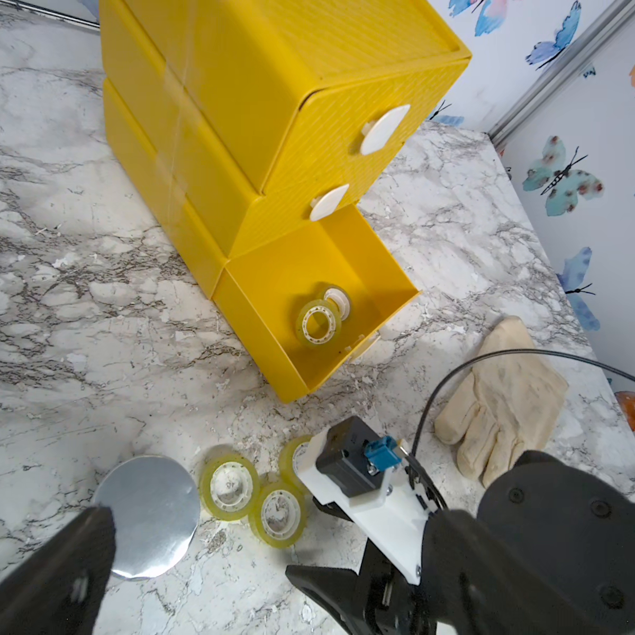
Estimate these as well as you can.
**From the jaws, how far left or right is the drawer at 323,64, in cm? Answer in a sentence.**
The left-right offset of the drawer at 323,64 with respect to the end effector is 2.6 centimetres right.

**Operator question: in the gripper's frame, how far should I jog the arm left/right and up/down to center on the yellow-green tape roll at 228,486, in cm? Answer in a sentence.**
The in-plane displacement from the gripper axis to the yellow-green tape roll at 228,486 amounts to 3.9 centimetres left and 16.7 centimetres down.

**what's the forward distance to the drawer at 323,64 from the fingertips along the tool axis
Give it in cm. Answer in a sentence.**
In the pointing direction, the distance still to close between the jaws and the drawer at 323,64 is 16.3 centimetres.

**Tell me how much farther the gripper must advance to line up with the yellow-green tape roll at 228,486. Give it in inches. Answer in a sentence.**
For the fingertips to be even with the yellow-green tape roll at 228,486, the arm must advance 6.0 inches.

